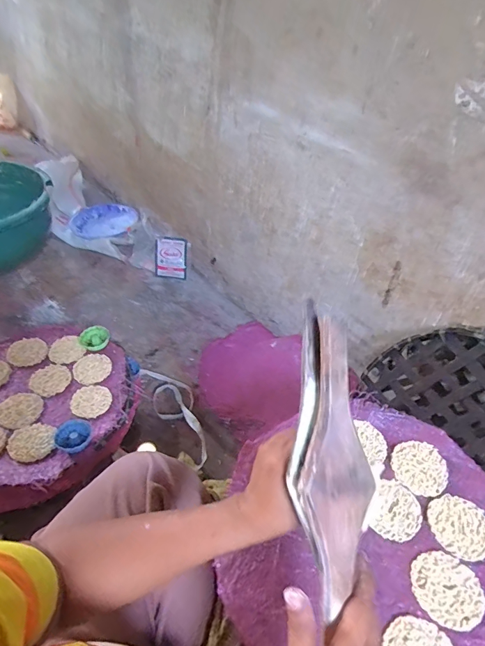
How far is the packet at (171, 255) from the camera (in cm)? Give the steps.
Edge pixels: (171, 237), (171, 278)
True size ≈ 12.0 cm
Apparent size = 278 − 237 = 41 px
Focal length ≈ 390 px
Depth = focal length × true size / apparent size = 390 × 12.0 / 41 = 114.1 cm
